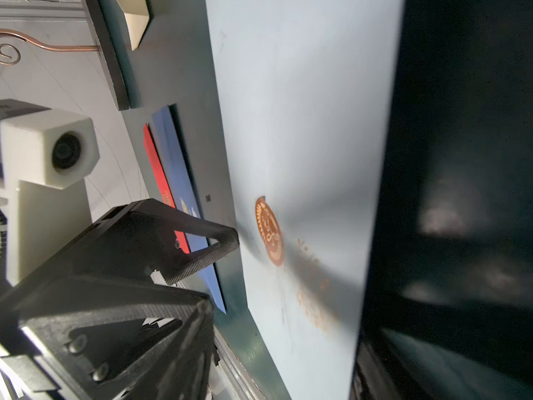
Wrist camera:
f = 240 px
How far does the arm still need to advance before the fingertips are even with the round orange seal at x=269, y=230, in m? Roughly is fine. 0.04
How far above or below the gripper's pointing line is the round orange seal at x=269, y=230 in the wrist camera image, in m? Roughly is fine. up 0.01
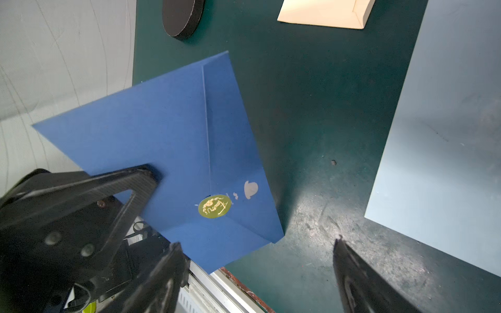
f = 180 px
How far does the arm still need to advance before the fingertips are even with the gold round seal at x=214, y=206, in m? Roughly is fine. 0.07
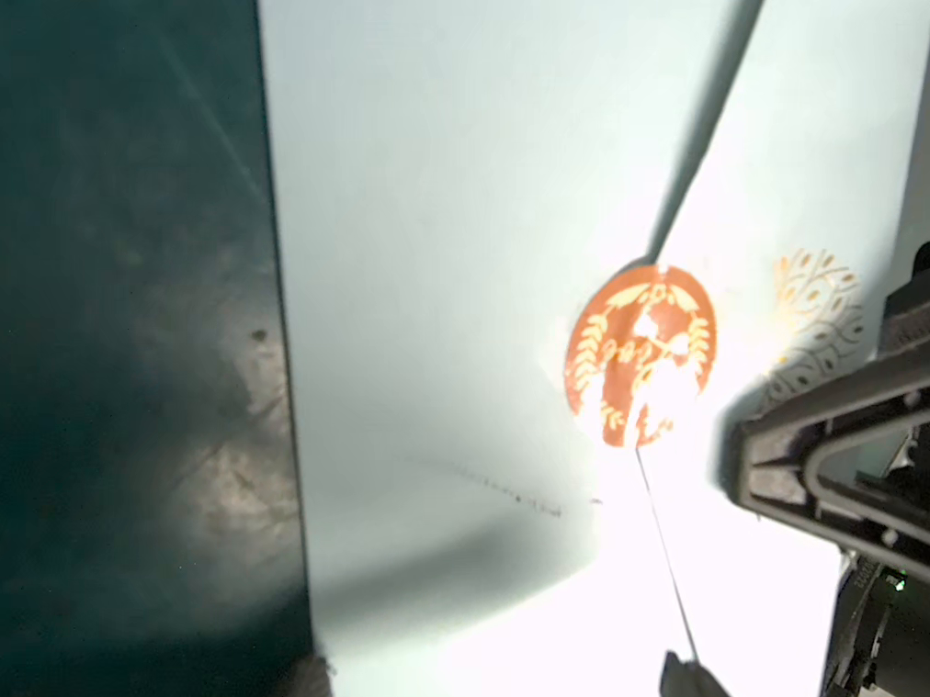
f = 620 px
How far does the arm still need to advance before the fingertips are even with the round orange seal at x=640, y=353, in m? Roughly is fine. 0.04
